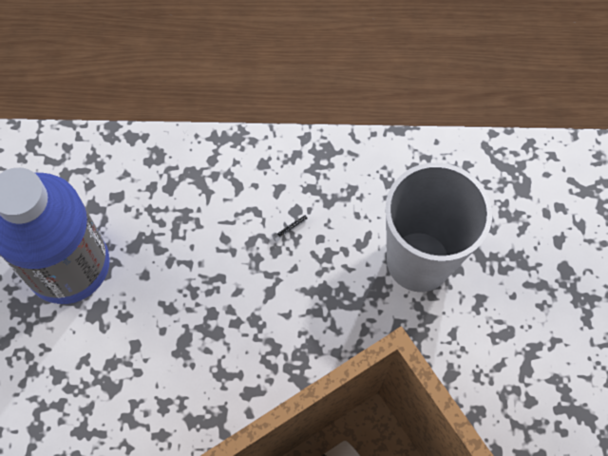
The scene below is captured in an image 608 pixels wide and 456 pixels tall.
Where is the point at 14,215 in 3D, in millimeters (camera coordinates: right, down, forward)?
(-164, -7, 495)

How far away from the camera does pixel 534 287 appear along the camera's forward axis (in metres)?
0.610

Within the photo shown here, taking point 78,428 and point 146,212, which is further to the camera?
point 146,212

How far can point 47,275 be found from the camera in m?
0.548

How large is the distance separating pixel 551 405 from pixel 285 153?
0.258 m

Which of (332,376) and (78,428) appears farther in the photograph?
(78,428)

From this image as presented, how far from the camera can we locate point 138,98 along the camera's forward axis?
164.8 centimetres

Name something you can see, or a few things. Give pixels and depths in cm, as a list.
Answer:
- bottle (49, 237): 51.9 cm
- cup (433, 224): 60.6 cm

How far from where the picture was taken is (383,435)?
56.8 cm

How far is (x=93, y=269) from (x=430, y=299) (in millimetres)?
231

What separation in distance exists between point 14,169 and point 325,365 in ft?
0.776

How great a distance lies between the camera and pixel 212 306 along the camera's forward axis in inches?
23.72

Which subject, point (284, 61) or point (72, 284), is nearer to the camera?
point (72, 284)

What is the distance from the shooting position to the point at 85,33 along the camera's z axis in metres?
1.702

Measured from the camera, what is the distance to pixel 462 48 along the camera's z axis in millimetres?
1698

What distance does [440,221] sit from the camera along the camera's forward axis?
59.9 centimetres

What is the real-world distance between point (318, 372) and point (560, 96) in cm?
122.6

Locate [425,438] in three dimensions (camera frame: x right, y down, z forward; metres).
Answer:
(0.073, 0.127, 0.525)
